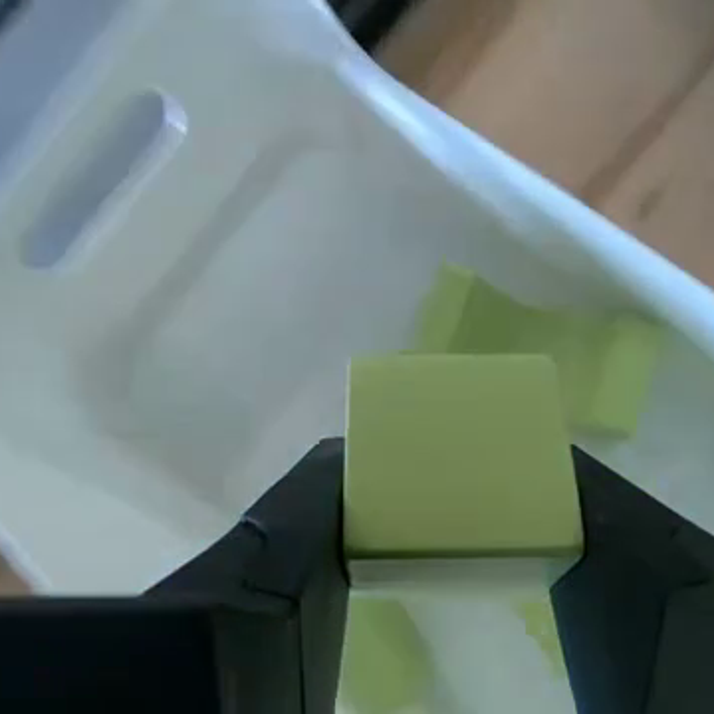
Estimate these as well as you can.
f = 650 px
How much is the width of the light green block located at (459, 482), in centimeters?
3.0 cm

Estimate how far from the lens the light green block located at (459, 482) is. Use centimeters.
8.4 cm

